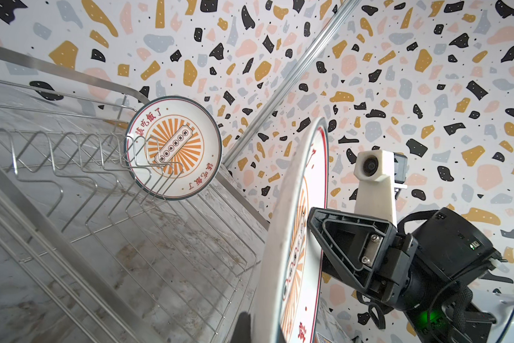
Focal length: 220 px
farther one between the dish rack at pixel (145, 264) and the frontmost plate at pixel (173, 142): The frontmost plate.
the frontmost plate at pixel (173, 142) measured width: 17.5 cm.
